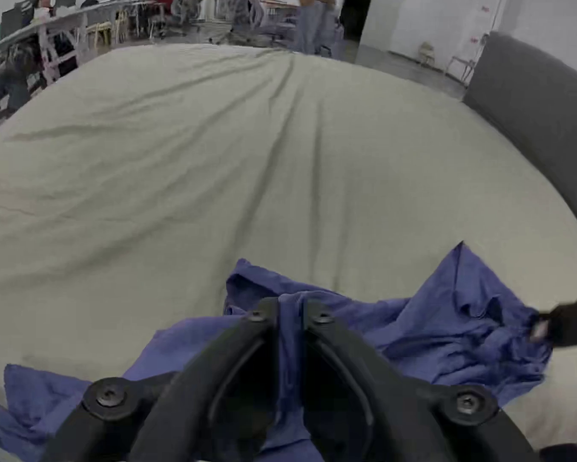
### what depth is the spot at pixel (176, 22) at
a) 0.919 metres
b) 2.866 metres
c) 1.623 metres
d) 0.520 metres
b

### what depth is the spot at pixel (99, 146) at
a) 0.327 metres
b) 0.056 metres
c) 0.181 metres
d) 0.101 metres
a

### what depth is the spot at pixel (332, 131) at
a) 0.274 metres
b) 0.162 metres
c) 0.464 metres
c

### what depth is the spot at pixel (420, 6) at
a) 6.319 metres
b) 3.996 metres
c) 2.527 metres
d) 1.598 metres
b

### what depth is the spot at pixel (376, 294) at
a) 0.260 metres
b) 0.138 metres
a

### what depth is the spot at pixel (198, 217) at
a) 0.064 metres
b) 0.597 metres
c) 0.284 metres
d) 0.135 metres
c

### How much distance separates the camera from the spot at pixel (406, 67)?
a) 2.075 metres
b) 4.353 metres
b

